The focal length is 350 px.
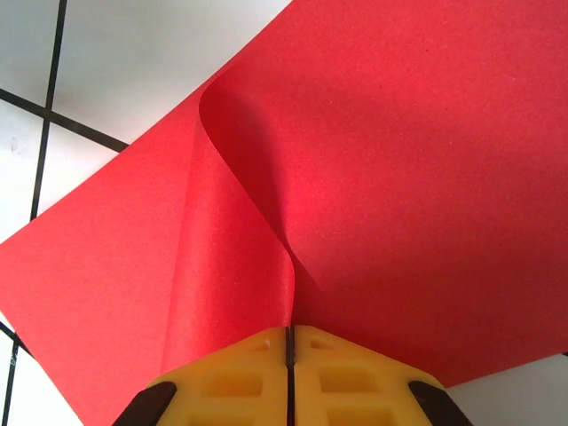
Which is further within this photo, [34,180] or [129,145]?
[34,180]

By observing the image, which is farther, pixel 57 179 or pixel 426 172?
pixel 57 179

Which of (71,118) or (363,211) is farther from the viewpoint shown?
(71,118)

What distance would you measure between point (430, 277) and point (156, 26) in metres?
0.103

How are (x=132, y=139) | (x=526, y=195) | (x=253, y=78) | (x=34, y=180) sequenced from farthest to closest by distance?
1. (x=34, y=180)
2. (x=132, y=139)
3. (x=253, y=78)
4. (x=526, y=195)

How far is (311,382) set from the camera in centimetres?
6.3

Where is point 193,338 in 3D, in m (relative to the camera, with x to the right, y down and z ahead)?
(-0.025, 0.035, 0.099)

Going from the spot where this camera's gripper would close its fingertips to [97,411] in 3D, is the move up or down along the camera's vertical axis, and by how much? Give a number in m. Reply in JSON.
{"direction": "down", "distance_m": 0.041}

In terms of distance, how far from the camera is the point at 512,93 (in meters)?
0.069

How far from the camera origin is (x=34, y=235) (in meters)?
0.139

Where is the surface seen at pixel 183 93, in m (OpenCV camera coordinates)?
(-0.029, -0.036, 0.102)

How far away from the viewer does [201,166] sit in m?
0.097

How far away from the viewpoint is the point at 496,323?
74 mm

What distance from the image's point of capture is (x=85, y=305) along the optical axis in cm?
12.9

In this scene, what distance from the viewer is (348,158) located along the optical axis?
8.2 cm

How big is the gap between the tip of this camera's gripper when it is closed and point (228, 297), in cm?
2.1

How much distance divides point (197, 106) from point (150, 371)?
0.089 meters

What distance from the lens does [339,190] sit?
8.4 cm

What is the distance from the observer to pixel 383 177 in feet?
0.261

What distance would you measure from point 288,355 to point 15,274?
0.444 feet

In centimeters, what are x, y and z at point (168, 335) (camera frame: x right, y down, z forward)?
(-3.7, 3.7, 11.1)

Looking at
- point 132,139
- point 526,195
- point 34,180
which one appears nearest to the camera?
point 526,195

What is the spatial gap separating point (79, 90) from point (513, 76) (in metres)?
0.129

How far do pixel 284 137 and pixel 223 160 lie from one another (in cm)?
1.8

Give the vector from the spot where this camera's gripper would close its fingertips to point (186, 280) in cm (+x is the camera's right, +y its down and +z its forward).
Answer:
(-3.0, -1.6, 0.8)

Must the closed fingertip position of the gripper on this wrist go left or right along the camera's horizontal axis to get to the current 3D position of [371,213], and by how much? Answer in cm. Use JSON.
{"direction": "right", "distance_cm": 1.8}

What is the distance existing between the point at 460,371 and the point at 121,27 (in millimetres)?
135
